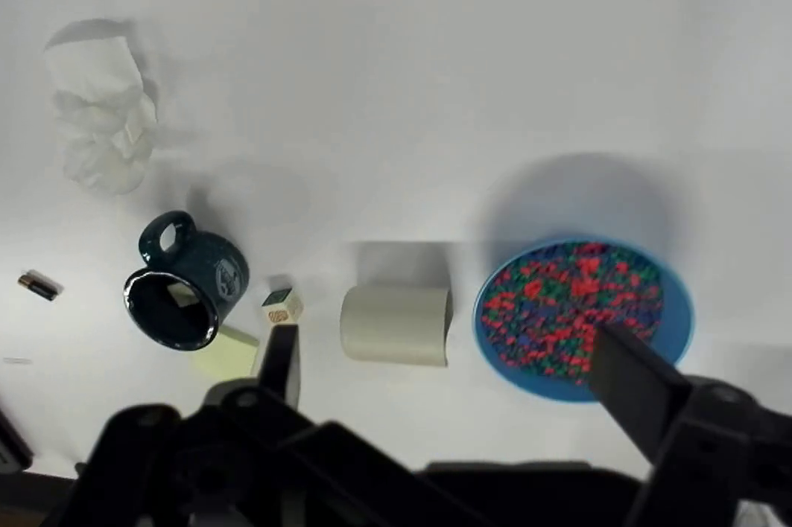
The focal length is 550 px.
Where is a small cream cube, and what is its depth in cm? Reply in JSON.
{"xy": [281, 306], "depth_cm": 58.5}
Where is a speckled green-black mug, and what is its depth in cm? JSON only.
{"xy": [172, 318], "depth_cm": 58.3}
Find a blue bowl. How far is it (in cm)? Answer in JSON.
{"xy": [675, 328], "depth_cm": 46.7}
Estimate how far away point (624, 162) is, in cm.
45.1
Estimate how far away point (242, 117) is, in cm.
52.3
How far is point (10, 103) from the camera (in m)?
0.59
